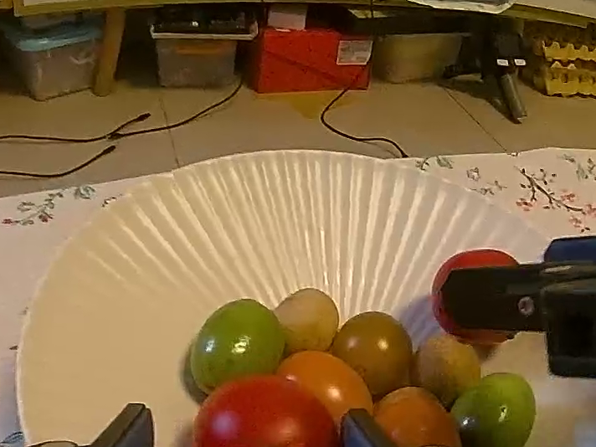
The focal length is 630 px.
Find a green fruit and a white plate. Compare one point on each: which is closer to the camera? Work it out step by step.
Green fruit: at (239, 341), depth ≈ 19.5 cm
White plate: at (267, 224), depth ≈ 24.9 cm
Depths: 19.5 < 24.9
Closer: green fruit
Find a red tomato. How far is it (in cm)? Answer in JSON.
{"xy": [267, 444], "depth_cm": 15.4}
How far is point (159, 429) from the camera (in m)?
0.18
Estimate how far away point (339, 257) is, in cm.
25.1
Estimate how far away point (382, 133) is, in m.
1.05
